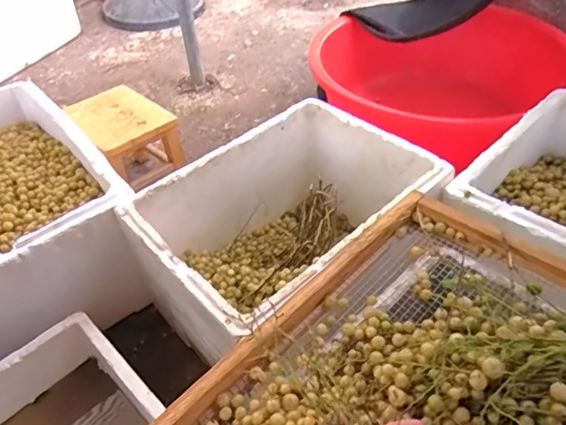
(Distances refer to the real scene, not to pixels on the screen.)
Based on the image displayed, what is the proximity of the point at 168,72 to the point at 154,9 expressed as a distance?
1.262 ft

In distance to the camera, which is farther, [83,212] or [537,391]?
[83,212]

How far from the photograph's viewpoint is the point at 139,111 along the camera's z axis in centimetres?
111.5

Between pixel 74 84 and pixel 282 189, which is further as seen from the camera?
pixel 74 84

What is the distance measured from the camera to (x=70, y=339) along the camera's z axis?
82.2 cm

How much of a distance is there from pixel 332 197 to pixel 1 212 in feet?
1.993

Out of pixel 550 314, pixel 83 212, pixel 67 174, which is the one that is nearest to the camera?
pixel 550 314

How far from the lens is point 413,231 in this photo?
0.712 metres

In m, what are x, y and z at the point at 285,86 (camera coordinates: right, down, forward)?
(0.009, -0.392, 1.530)

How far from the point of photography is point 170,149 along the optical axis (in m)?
1.143

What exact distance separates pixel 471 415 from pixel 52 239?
0.651 m

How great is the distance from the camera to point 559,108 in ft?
3.221

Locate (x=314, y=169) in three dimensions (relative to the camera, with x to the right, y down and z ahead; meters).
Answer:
(0.068, -0.094, 1.059)

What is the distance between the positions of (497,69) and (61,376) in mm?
1201

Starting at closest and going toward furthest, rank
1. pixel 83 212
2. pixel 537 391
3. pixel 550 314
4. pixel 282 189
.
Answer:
pixel 537 391 < pixel 550 314 < pixel 83 212 < pixel 282 189

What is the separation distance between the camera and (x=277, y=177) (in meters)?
1.045

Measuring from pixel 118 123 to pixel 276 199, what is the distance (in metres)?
0.397

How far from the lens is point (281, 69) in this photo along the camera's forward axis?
161.0 cm

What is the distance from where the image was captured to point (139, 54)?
1.748 metres

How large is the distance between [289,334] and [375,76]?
3.301 ft

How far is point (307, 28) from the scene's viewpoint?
1.787 meters

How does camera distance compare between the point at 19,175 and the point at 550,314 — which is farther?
the point at 19,175

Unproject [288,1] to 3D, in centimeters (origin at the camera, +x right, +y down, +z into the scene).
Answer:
(2.3, -84.5, 195.5)
